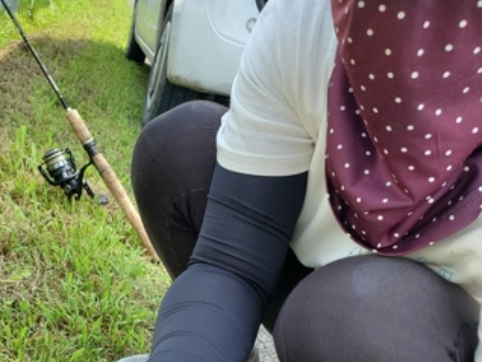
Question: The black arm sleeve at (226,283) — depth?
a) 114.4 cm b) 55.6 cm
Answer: a

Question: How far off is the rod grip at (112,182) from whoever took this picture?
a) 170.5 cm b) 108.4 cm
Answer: a

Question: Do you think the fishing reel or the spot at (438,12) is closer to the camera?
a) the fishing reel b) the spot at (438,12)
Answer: b

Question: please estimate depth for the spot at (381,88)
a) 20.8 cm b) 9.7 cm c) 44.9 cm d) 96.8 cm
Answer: d

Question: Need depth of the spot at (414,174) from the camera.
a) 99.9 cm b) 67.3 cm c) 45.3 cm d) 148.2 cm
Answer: a

